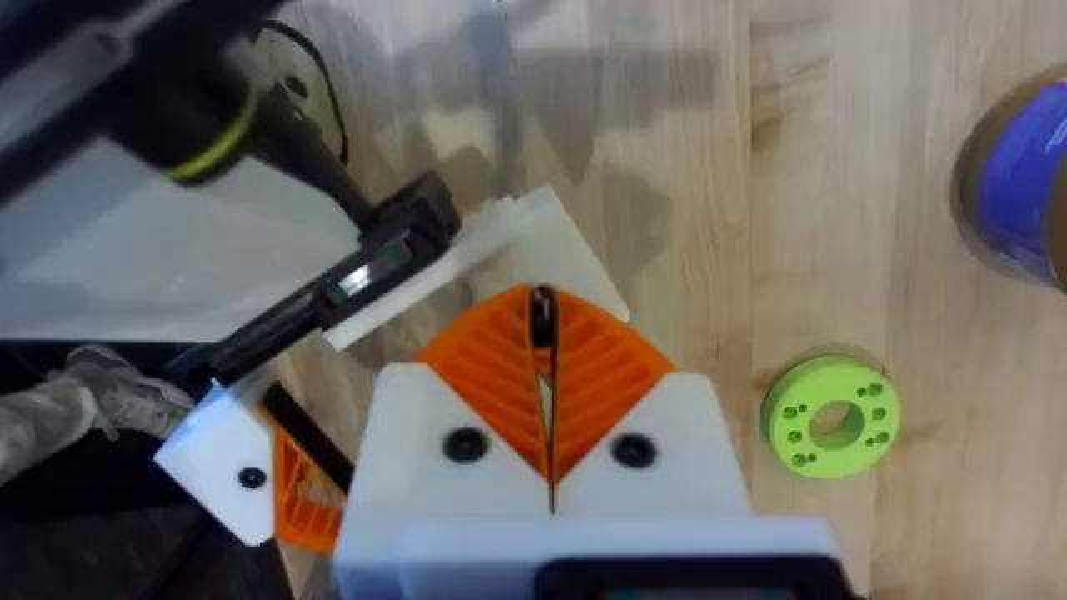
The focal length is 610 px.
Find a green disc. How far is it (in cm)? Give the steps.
Location: (824, 450)
Endpoints: (762, 416), (899, 416)
Size in pixels = 899 − 762 = 137 px
Actual size ≈ 9.0 cm
Depth = focal length × actual size ÷ size in pixels = 610 × 9.0 ÷ 137 = 40.1 cm
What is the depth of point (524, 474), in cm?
13.1
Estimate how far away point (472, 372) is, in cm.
16.5
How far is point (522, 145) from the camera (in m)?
0.366
